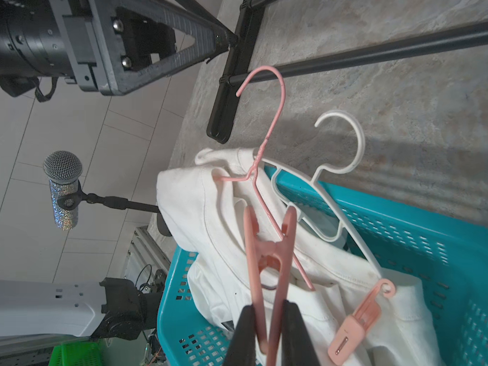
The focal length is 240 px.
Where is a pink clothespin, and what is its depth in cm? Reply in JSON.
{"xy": [358, 322], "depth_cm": 18.4}
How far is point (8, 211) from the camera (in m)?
0.554
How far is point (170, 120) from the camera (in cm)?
73.6
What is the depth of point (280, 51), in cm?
46.1
